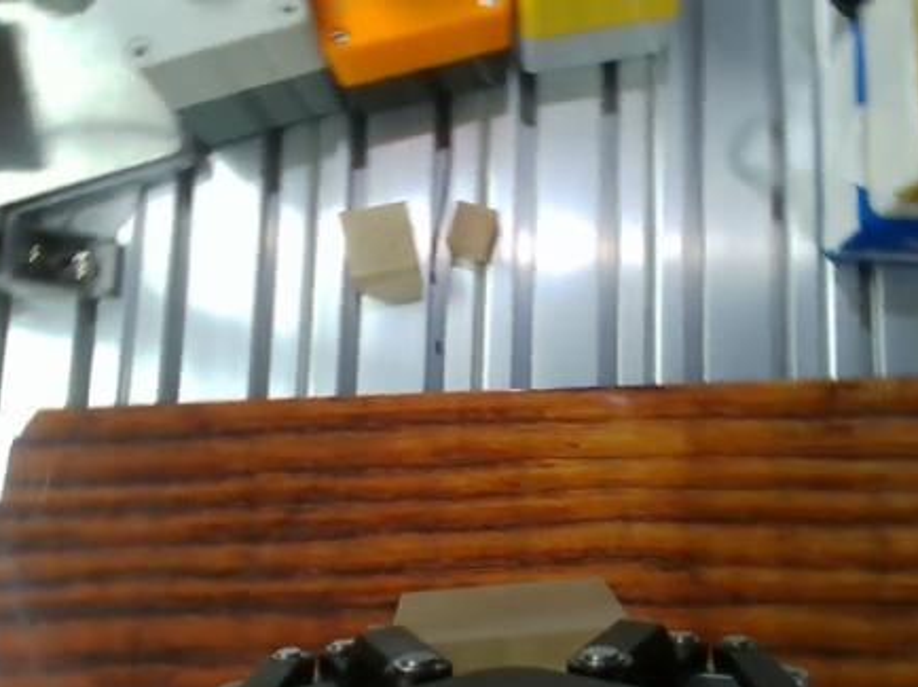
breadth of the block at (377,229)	1 in.
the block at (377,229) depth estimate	16 in.
